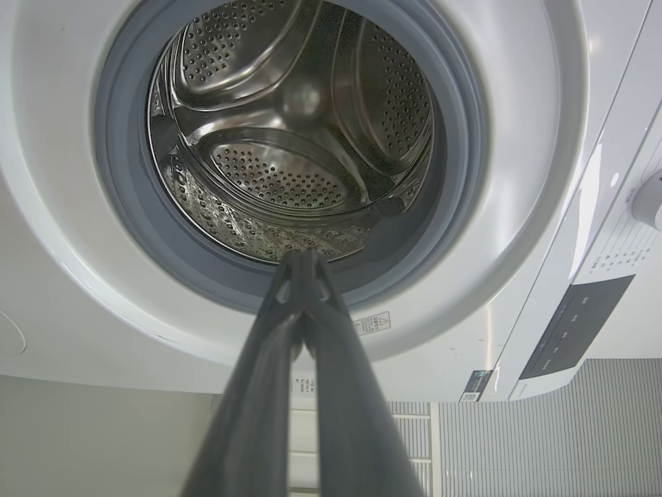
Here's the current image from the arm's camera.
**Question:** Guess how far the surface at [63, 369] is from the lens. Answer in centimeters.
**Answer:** That's 43.9 cm.

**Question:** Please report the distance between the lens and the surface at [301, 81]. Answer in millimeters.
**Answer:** The camera is 608 mm from the surface at [301, 81].

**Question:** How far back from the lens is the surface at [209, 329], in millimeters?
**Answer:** About 414 mm from the camera.

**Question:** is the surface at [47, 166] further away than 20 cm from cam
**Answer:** Yes

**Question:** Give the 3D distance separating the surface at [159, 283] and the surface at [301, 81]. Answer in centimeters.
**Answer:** My estimate is 43.8 cm.

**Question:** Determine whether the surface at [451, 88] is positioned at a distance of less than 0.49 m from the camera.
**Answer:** Yes

